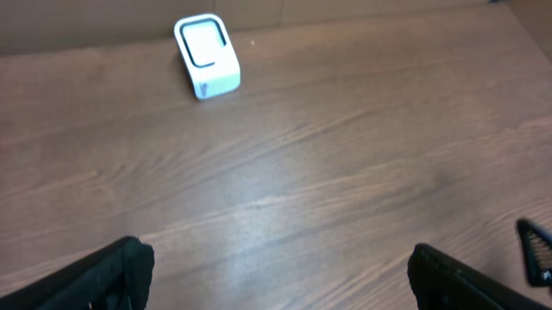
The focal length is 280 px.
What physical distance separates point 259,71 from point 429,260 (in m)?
0.546

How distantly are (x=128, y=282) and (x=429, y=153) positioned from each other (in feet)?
2.030

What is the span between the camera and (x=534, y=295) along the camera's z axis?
1.676 ft

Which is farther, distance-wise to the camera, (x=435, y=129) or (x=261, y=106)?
(x=435, y=129)

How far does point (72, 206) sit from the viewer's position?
42.5 centimetres

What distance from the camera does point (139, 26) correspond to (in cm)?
53.4

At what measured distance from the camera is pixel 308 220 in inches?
19.09

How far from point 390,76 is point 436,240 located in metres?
0.368

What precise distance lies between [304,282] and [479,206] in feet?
1.297

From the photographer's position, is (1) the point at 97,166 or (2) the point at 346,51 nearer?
(1) the point at 97,166

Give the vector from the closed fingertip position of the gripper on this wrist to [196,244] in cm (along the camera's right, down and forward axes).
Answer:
(-12.6, 10.6, 34.2)

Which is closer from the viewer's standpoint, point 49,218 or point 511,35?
point 49,218

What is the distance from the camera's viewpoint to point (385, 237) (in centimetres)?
50.1

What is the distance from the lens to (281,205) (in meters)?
0.486

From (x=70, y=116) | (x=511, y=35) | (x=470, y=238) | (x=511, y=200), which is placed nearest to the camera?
(x=70, y=116)

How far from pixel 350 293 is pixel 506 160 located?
476 mm

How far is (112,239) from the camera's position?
0.418m

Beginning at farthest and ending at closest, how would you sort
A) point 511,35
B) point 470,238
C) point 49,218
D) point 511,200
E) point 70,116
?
point 511,35 > point 511,200 > point 470,238 > point 70,116 > point 49,218

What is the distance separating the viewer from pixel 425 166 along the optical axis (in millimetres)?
571

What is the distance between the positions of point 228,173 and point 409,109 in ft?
1.382

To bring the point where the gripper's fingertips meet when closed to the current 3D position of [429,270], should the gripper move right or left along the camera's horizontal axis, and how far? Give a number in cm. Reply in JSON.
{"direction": "right", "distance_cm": 4.7}

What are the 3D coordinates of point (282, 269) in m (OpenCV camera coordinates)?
(0.009, 0.182, 0.448)

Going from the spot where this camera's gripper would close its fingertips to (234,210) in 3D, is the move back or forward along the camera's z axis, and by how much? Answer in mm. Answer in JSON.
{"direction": "forward", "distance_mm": 372}

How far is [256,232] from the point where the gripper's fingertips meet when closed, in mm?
379

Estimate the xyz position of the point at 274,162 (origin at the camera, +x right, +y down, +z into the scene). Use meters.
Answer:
(-0.004, 0.012, 0.513)

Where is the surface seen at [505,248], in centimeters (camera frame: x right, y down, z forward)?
(44.4, 18.0, 53.7)

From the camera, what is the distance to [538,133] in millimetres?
668
